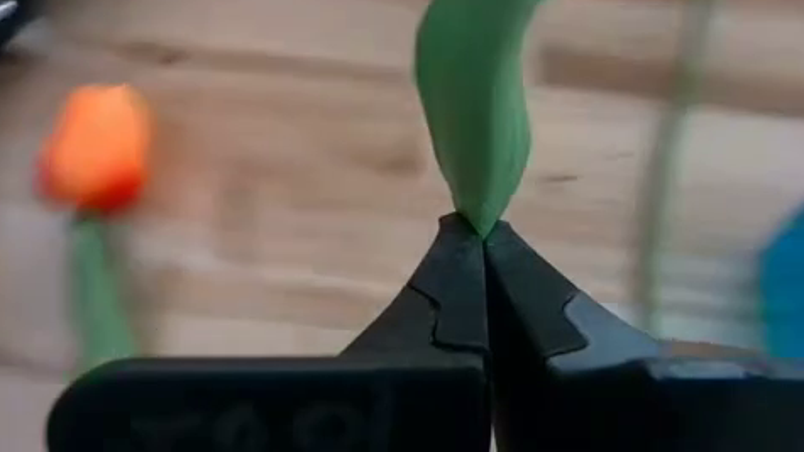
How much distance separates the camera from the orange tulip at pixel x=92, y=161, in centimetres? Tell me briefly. In camera coordinates, the orange tulip at pixel x=92, y=161 has a depth of 18.1 centimetres.
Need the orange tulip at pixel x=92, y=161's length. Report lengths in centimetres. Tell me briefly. Measured along its longest side, the orange tulip at pixel x=92, y=161 is about 4.2 centimetres.
